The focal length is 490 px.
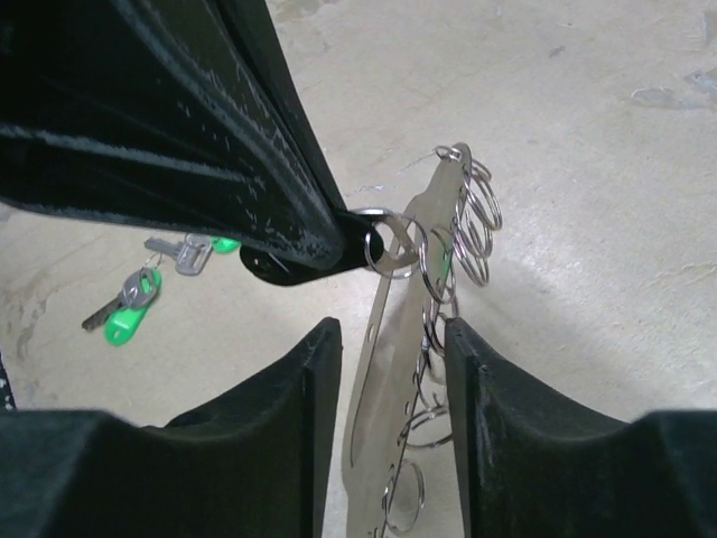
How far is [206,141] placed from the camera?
0.102 m

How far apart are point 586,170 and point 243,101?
192mm

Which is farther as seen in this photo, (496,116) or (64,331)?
(64,331)

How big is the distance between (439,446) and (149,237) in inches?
8.78

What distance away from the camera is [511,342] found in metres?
0.209

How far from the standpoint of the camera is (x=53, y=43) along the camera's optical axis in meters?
0.087

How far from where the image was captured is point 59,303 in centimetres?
32.4

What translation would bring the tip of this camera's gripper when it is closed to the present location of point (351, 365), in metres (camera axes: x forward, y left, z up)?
(0.083, 0.014, -0.028)

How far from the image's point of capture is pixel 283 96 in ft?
0.346

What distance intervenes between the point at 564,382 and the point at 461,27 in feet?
0.743

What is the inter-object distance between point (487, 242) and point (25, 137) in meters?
0.183

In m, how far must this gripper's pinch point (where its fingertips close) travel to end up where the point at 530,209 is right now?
0.121

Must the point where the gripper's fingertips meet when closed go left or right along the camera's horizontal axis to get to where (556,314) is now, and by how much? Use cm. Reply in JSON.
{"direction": "right", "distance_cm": 7.6}

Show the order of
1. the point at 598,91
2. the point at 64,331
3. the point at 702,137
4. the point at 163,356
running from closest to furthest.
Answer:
the point at 702,137
the point at 598,91
the point at 163,356
the point at 64,331

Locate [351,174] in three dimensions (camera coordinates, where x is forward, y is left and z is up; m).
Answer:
(0.282, 0.004, 0.054)

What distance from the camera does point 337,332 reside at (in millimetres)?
132

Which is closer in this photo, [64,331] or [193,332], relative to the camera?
[193,332]

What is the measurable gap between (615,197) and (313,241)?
0.540 feet

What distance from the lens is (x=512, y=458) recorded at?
61mm

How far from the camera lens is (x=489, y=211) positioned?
0.240 meters

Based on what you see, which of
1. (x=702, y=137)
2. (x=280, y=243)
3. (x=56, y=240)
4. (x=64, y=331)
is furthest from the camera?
(x=56, y=240)

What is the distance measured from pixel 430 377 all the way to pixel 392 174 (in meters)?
0.118

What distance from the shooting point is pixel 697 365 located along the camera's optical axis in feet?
0.585

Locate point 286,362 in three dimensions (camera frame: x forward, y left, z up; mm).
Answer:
(107, 15, -20)

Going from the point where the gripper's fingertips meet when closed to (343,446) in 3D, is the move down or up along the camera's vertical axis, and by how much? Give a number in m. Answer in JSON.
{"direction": "down", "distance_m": 0.061}

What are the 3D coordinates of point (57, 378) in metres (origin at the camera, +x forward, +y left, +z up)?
(0.297, 0.176, -0.064)

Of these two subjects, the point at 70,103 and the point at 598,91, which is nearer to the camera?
the point at 70,103
